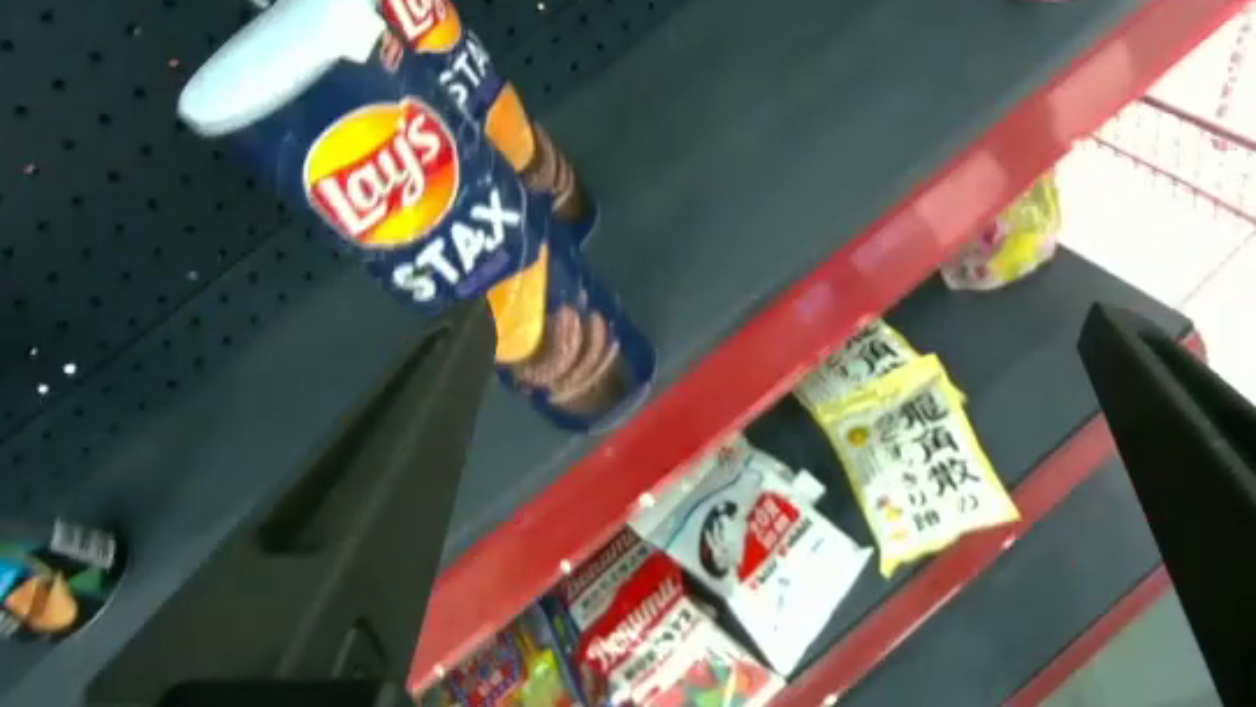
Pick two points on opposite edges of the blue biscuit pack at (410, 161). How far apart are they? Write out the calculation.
True size ~ 20.2 cm
Opposite edges: (246, 26), (653, 363)
Size in the image = sqrt((653 - 246)**2 + (363 - 26)**2) = 528 px
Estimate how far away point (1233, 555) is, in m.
0.09
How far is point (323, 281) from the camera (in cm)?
56.3
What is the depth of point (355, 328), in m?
0.52
